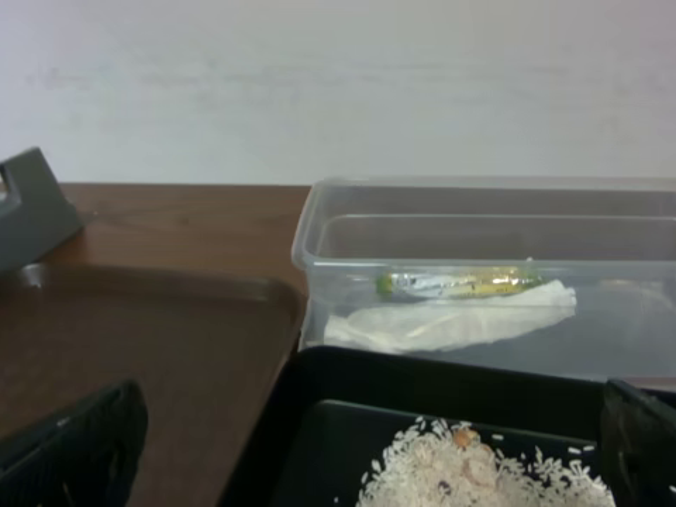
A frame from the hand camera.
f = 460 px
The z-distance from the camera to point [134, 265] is 47 centimeters.
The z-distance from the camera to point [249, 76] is 56 centimeters.
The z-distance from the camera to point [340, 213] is 38 centimeters.
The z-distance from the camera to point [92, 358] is 35 centimeters.
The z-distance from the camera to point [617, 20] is 48 centimeters.
